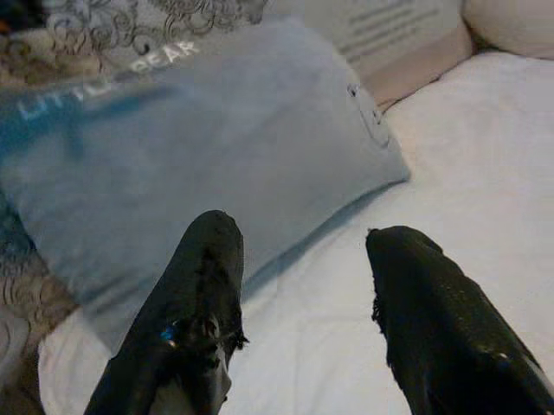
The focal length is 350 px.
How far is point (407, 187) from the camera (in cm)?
46.9
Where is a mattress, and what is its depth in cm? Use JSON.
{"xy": [473, 131], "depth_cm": 58.1}
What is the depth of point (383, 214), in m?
0.429
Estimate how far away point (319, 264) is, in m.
0.370
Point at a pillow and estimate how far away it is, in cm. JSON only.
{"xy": [260, 129], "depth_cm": 32.4}
